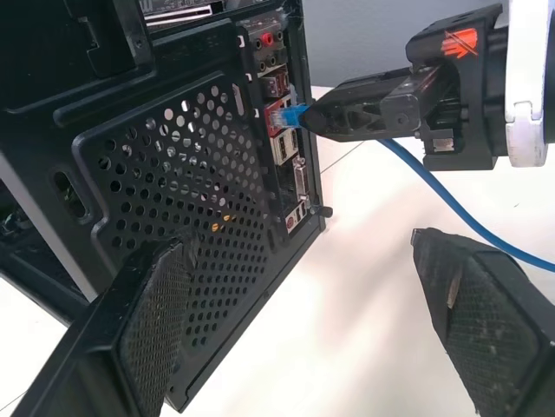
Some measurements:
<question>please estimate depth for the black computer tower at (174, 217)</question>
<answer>around 16.8 centimeters</answer>
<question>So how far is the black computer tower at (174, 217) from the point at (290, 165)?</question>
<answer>around 10.9 centimeters</answer>
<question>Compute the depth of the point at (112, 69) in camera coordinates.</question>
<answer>around 12.7 centimeters</answer>
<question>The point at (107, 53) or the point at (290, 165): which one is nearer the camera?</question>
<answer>the point at (107, 53)</answer>
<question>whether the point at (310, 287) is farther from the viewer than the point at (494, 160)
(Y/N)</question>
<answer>Y</answer>
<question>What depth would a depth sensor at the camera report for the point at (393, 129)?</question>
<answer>around 13.2 centimeters</answer>
